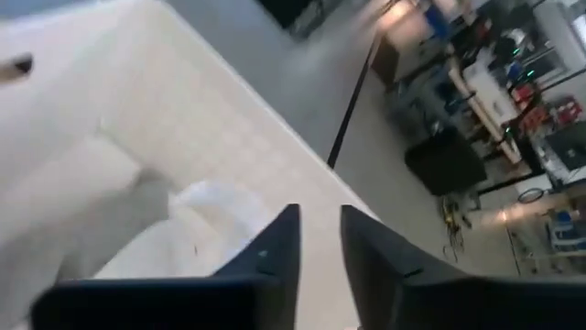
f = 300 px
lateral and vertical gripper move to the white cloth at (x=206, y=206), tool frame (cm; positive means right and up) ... -14.0, -14.3
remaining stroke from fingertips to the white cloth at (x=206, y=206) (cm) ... 27.3
